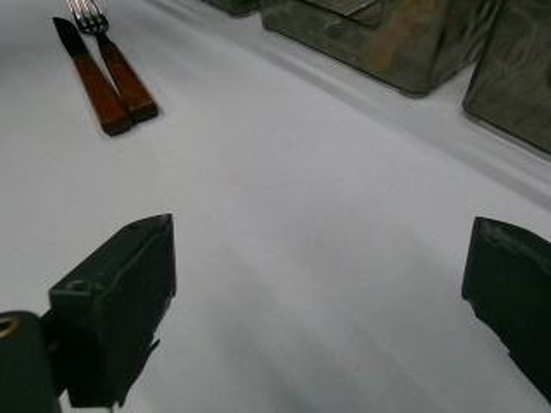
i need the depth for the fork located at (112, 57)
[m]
About 0.261 m
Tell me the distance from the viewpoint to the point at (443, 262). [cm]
About 14.4 cm
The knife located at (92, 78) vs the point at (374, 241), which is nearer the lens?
The point at (374, 241)
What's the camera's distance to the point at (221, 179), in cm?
About 18.4 cm
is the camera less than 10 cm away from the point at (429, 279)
No
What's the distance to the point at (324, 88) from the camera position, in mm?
About 227 mm
